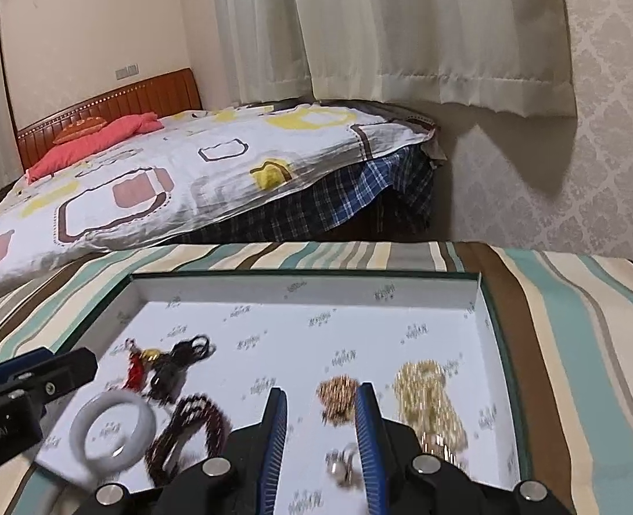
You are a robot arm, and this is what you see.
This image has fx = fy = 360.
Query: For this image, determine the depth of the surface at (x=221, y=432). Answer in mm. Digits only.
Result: 190
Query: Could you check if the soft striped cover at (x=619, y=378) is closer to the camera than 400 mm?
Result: yes
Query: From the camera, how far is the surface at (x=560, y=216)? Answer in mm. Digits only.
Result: 661
